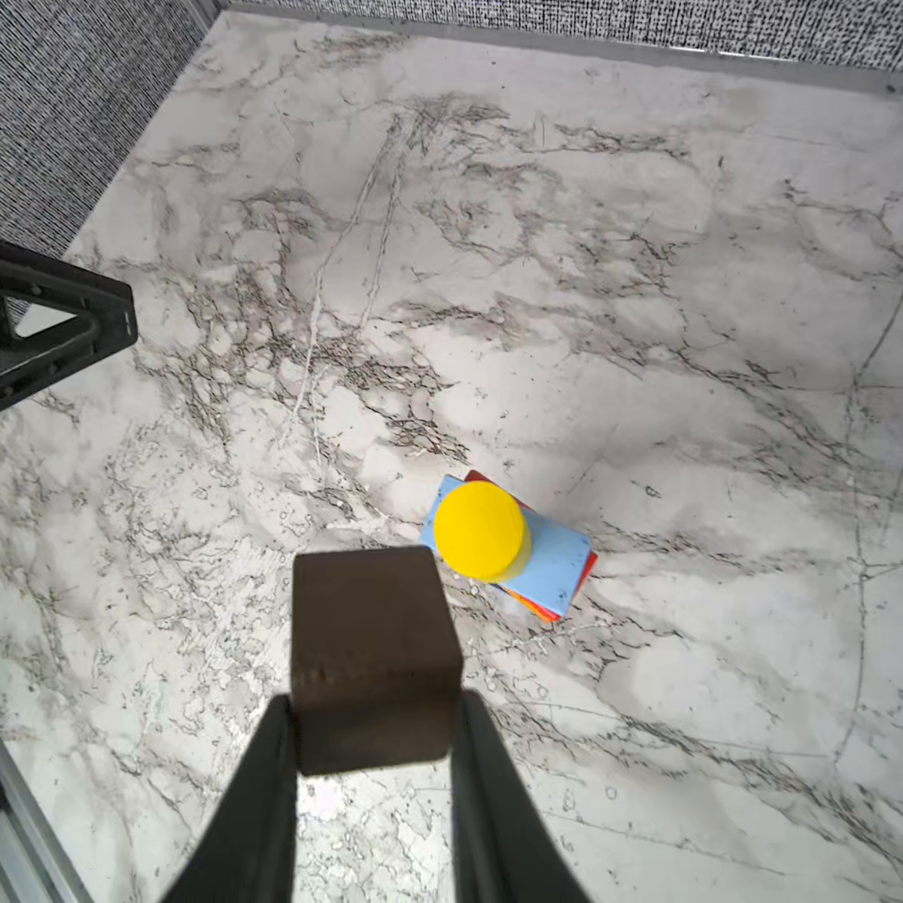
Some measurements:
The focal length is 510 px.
Query: If the rule is 'grab the dark brown block at (x=377, y=660) unless it is closer to the camera than the yellow cylinder at (x=482, y=531)', should the dark brown block at (x=377, y=660) be grabbed? Format: JSON
Result: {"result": "no"}
Query: Which of the dark brown block at (x=377, y=660) or the yellow cylinder at (x=482, y=531) could the wrist camera touch with a longer straight move? Format: JSON
Result: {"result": "the yellow cylinder"}
